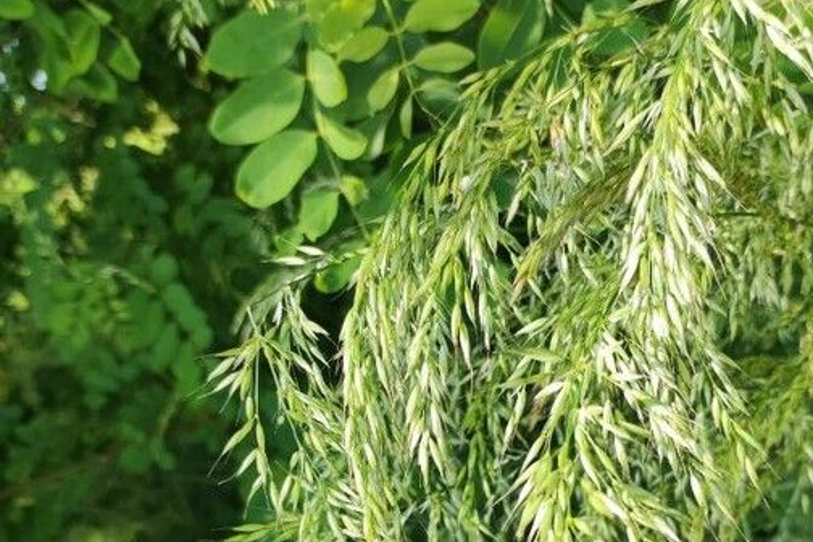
[request] Could you estimate how far the oval green leaflet seen at x=254, y=44 is from the camera? In millimeters, please. Tell me briefly.
[reply] That's 660 millimeters.
[request] Compute the real length of the oval green leaflet seen at x=254, y=44. In millimeters, please. Tell me briefly.
[reply] close to 35 millimeters
[request] open gripper how much for the oval green leaflet seen at x=254, y=44? In millimeters, please. Tell me briefly.
[reply] About 23 millimeters across.
